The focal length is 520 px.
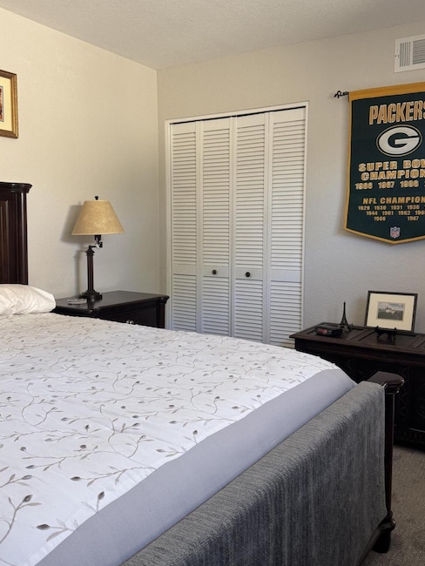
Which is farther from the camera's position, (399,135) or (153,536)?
(399,135)

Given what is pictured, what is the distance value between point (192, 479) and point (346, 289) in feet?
8.36

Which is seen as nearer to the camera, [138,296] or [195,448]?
[195,448]

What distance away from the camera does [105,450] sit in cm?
114

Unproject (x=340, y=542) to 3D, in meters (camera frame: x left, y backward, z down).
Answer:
(-0.38, -1.55, 0.76)

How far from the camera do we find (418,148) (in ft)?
10.2

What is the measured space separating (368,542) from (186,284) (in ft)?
8.96

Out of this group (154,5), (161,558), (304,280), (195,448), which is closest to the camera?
(161,558)

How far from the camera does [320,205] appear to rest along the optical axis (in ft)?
11.6

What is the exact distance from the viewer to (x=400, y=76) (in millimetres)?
3179

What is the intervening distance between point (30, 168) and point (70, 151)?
1.17 feet

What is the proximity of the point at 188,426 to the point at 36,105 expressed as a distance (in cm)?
276

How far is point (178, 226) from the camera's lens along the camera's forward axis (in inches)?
168

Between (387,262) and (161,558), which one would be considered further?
(387,262)

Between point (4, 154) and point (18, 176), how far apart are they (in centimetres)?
15

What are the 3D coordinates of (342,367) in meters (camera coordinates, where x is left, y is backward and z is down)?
(-0.76, -3.02, 0.49)

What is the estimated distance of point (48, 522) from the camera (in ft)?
3.00

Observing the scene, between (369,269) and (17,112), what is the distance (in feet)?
8.00

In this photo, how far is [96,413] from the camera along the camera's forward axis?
1.34 meters

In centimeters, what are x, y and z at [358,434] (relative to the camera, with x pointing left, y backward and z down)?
(-46, -165, 48)

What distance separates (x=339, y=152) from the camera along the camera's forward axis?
343 cm

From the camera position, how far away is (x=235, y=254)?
3.97 m

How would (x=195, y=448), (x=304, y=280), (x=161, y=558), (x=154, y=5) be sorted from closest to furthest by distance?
(x=161, y=558)
(x=195, y=448)
(x=154, y=5)
(x=304, y=280)
